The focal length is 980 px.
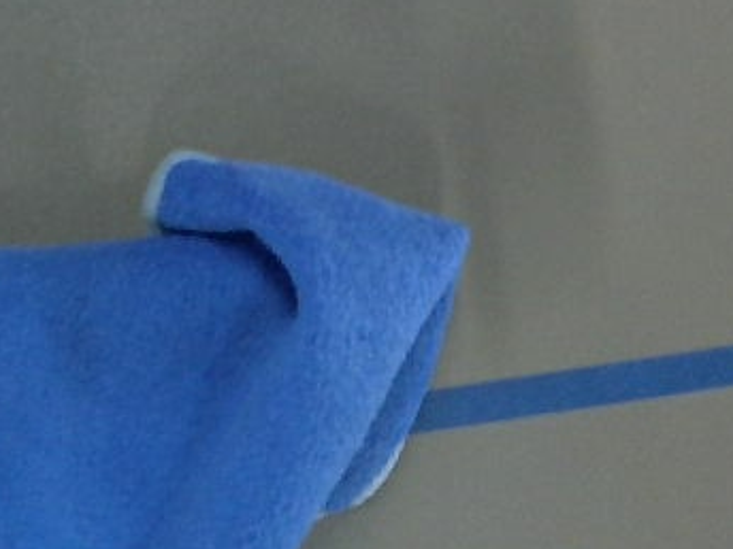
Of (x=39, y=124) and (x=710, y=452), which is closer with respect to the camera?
(x=39, y=124)

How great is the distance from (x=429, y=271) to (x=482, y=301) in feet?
0.14

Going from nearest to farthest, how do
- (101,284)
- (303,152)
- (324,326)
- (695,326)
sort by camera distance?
(324,326)
(101,284)
(303,152)
(695,326)

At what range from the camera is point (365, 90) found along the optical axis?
0.773 feet

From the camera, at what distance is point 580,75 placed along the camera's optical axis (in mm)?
246

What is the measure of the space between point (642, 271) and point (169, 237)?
0.12m

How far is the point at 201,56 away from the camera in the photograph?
227 millimetres

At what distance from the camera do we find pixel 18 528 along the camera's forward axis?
8.52 inches

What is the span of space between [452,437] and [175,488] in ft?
0.23

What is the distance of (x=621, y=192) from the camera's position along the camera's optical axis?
250mm

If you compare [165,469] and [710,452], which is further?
[710,452]

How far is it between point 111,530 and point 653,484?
0.13m

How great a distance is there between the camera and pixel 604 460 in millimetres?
254

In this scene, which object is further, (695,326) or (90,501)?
(695,326)

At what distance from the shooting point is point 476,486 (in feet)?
0.81

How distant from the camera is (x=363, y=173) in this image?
9.32 inches

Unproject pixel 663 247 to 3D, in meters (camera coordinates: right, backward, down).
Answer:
(0.074, -0.253, -0.007)

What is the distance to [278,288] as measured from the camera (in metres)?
0.21

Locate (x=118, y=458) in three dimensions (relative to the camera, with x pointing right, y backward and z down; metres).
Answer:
(-0.054, -0.213, 0.040)

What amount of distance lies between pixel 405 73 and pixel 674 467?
0.12 metres

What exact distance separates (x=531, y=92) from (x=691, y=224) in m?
0.05

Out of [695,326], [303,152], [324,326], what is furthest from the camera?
[695,326]

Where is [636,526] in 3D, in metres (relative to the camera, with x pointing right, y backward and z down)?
(0.066, -0.257, 0.062)
